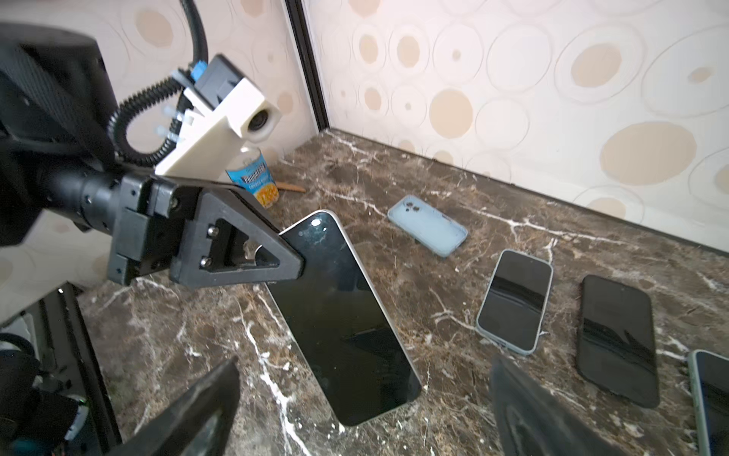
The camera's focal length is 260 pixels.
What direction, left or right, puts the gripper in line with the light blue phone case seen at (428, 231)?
Right.
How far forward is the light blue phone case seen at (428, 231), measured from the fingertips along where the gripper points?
0.37 metres.
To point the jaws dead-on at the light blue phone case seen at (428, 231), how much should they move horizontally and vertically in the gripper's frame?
0.13 metres right; 0.14 metres down.
